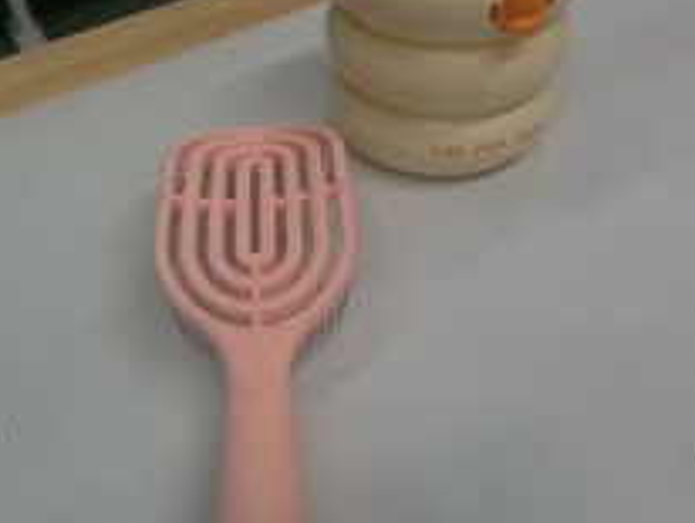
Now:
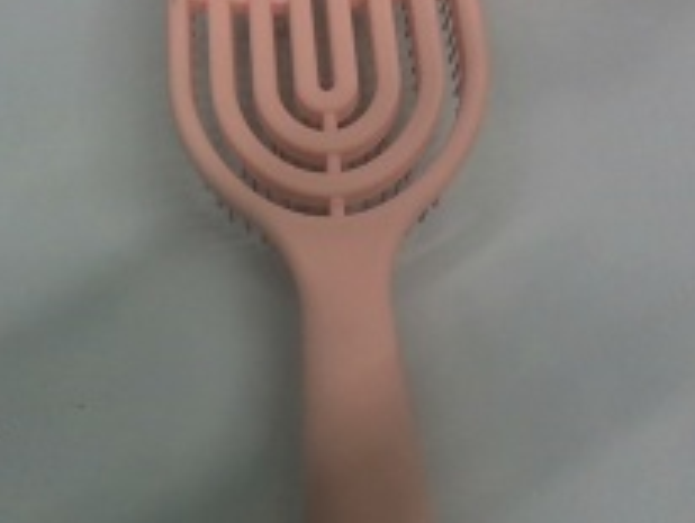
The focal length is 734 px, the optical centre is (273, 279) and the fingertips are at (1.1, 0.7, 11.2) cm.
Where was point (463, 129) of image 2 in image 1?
[339, 272]
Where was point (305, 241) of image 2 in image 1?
[233, 342]
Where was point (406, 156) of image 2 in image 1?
[303, 291]
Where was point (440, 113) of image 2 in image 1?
[326, 266]
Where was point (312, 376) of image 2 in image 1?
[230, 424]
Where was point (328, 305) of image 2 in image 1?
[245, 379]
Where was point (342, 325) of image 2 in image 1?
[252, 391]
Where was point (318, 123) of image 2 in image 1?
[248, 271]
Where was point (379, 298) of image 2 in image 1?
[280, 376]
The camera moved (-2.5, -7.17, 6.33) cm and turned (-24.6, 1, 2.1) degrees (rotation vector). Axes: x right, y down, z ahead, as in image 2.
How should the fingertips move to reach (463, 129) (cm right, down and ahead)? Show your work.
In image 1: (339, 272)
Lens distortion: small
Corrected for the turn = (339, 272) rotated by (24.6, -1, -2.1) degrees = (326, -68)
Shift in y = -68 - 129 = -197 px
Pixels from centre = -68 - 279 = -347 px
Depth = (focal length · move down - pixels from centre · move ahead) / shift = (734 · (-7.17) - (-347) · 6.33) / (-197) = (-5262.78 - (-2196.51)) / (-197) = -3066.27 / (-197) = 15.6 cm
Right of the camera = (x - centre x) · depth / focal length = (463 - 273) · 15.6 / 734 = 4.0 cm
Down from the camera = (y - centre y) · depth / focal length = (129 - 279) · 15.6 / 734 = -3.2 cm
Offset = (right, down, depth) - fingertips = (4.0, -3.2, 15.6) - (1.1, 0.7, 11.2) = (2.9, -3.9, 4.4) cm
If I closed now, would that point be between the fingertips? no
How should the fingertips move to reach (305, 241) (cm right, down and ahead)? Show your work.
In image 1: (233, 342)
Lens distortion: small
Corrected for the turn = (233, 342) rotated by (24.6, -1, -2.1) degrees = (214, 18)
Shift in y = 18 - 241 = -223 px
Pixels from centre = 18 - 279 = -261 px
Depth = (focal length · move down - pixels from centre · move ahead) / shift = (734 · (-7.17) - (-261) · 6.33) / (-223) = (-5262.78 - (-1652.13)) / (-223) = -3610.65 / (-223) = 16.2 cm
Right of the camera = (x - centre x) · depth / focal length = (305 - 273) · 16.2 / 734 = 0.7 cm
Down from the camera = (y - centre y) · depth / focal length = (241 - 279) · 16.2 / 734 = -0.8 cm
Offset = (right, down, depth) - fingertips = (0.7, -0.8, 16.2) - (1.1, 0.7, 11.2) = (-0.4, -1.5, 5.0) cm
If I closed now, would that point be between the fingertips? no
